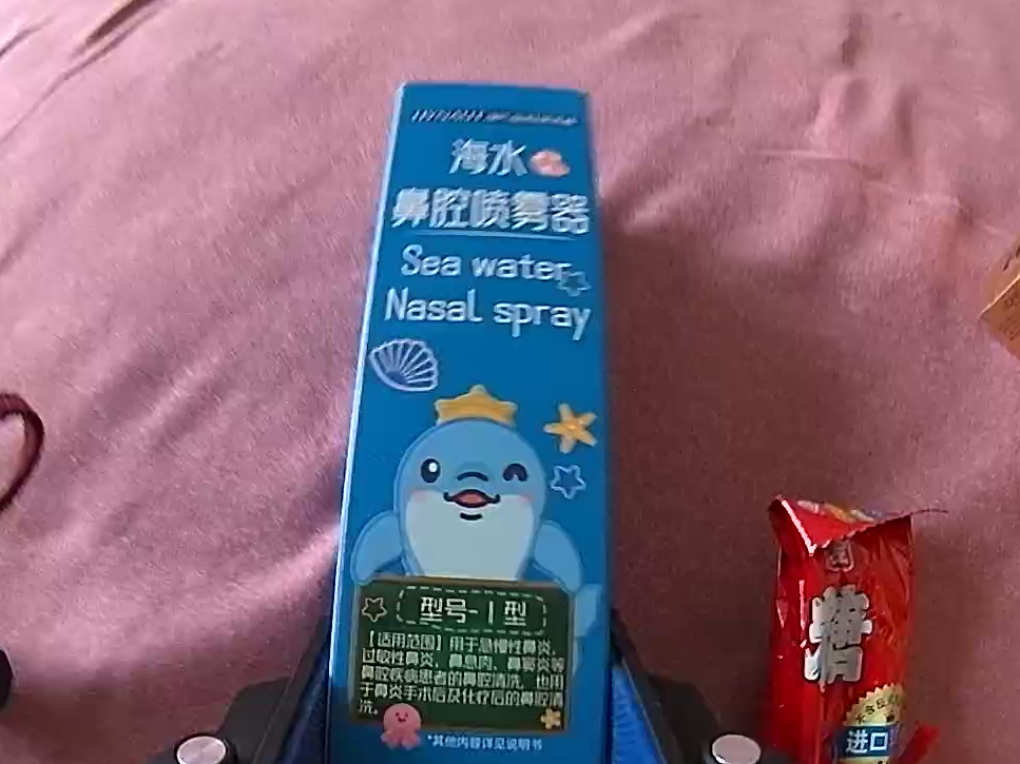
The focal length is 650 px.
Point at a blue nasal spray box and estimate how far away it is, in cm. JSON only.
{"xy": [469, 599], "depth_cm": 10.4}
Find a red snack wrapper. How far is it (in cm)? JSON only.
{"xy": [833, 704], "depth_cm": 11.2}
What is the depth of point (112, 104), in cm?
22.8
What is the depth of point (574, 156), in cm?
13.3
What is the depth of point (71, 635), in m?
0.152
